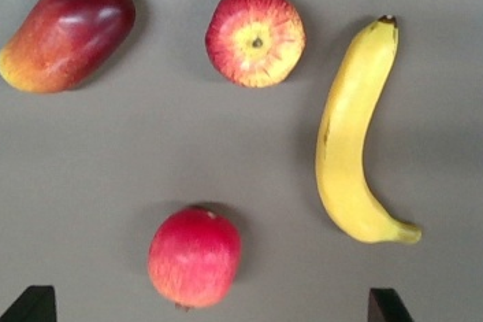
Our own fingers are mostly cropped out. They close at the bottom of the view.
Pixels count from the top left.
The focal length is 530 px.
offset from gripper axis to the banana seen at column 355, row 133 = 0.095m to the right / 0.026m up
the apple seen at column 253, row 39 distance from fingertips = 0.242m
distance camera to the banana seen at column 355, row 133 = 0.412m
